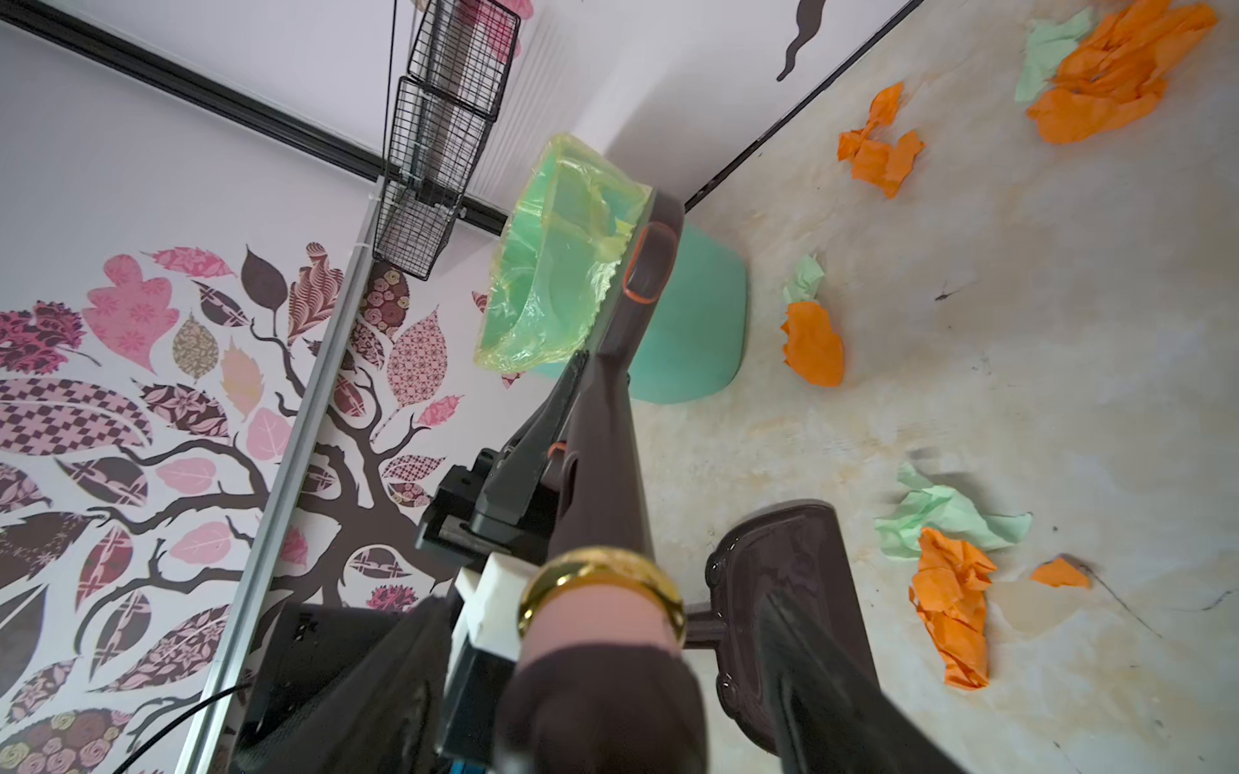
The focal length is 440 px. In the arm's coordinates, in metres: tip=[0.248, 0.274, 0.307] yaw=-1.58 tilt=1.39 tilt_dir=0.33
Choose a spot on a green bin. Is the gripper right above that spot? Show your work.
Green bin: pixel (570, 268)
Going straight down, the gripper lands at: (1162, 692)
Offset right in the image ≈ -0.129 m
Offset up in the image ≈ 0.294 m
Image right, in the arm's axes = (cos(yaw), sin(yaw)) = (cos(-1.58), sin(-1.58)) = (-0.009, -1.000)
Image up, in the arm's axes = (-sin(yaw), cos(yaw)) = (1.000, -0.009)
Move = offset right × image right + offset up × image up = -0.129 × (-0.009, -1.000) + 0.294 × (1.000, -0.009) = (0.295, 0.126) m
Target = tip + move = (0.248, 0.274) + (0.295, 0.126) = (0.543, 0.400) m
Distance to move = √(0.295² + 0.126²) = 0.321 m
Lined up (within 0.02 m)? 0.321 ≥ 0.02, so no
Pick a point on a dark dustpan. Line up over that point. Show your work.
Dark dustpan: pixel (772, 569)
Going straight down, the gripper lands at: (1162, 692)
Offset right in the image ≈ -0.190 m
Offset up in the image ≈ 0.102 m
Image right, in the arm's axes = (cos(yaw), sin(yaw)) = (cos(-1.58), sin(-1.58)) = (-0.009, -1.000)
Image up, in the arm's axes = (-sin(yaw), cos(yaw)) = (1.000, -0.009)
Move = offset right × image right + offset up × image up = -0.190 × (-0.009, -1.000) + 0.102 × (1.000, -0.009) = (0.104, 0.189) m
Target = tip + move = (0.248, 0.274) + (0.104, 0.189) = (0.352, 0.463) m
Distance to move = √(0.104² + 0.189²) = 0.216 m
Already lined up (within 0.02 m)? 0.216 ≥ 0.02, so no
